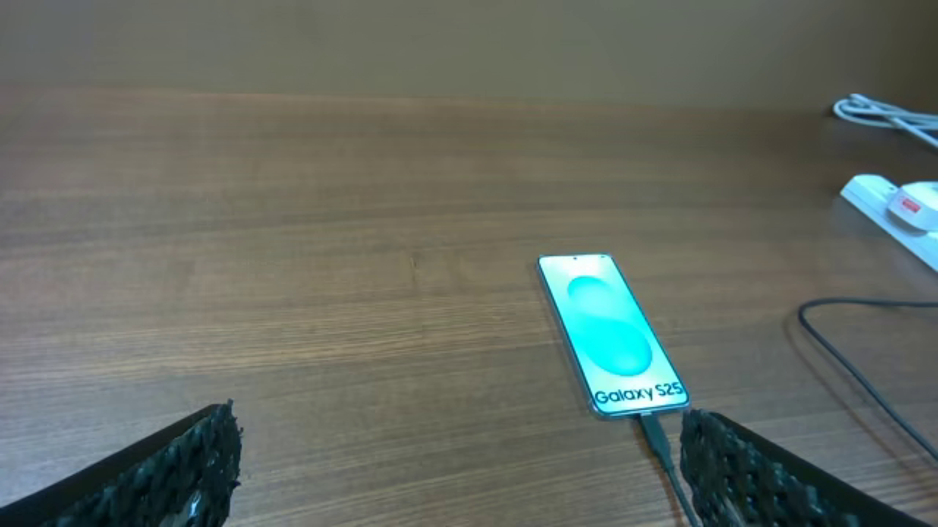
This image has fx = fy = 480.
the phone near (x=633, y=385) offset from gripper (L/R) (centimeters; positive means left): -11
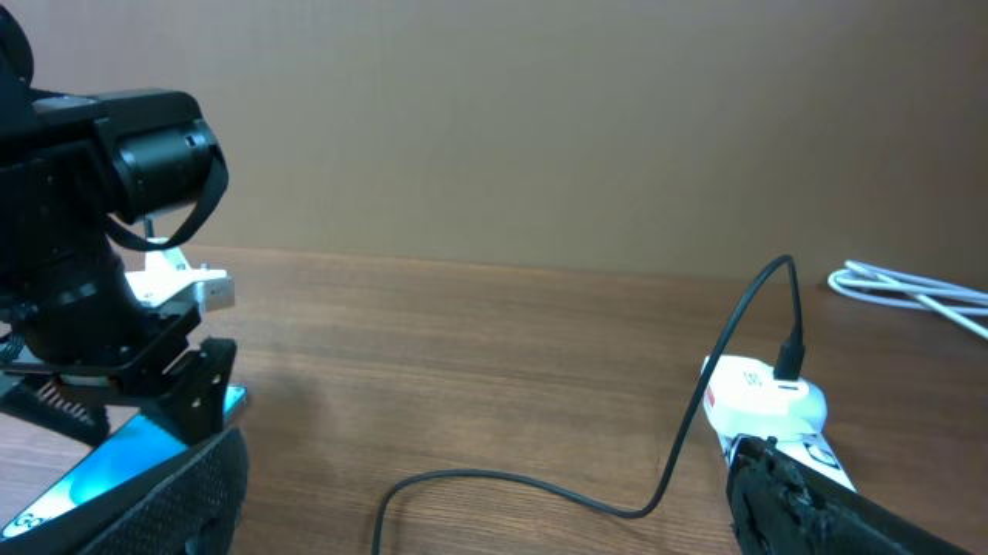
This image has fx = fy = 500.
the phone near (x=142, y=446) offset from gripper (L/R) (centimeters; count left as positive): +24
